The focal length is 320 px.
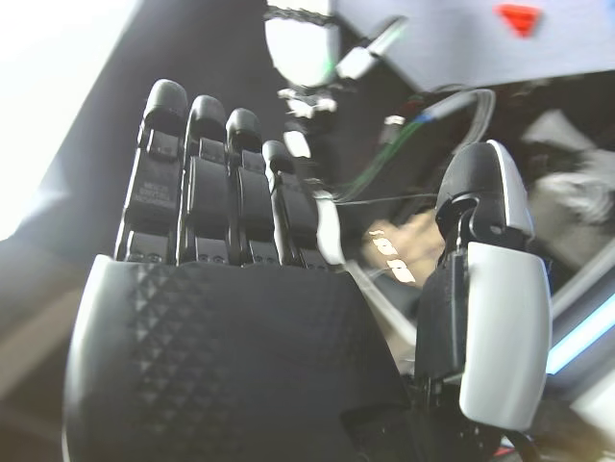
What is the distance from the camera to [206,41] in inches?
33.20

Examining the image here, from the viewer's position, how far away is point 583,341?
1.644ft

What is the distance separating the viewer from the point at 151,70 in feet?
2.72

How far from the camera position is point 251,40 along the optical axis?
87.9 centimetres

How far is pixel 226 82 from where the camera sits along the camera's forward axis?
2.979ft

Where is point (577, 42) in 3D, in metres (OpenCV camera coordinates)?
(0.306, -0.249, 0.362)

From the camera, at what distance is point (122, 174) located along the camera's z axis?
36.63 inches

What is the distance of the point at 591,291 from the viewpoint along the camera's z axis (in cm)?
52.1

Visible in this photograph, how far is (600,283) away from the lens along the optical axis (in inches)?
20.25

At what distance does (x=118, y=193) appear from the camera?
951mm
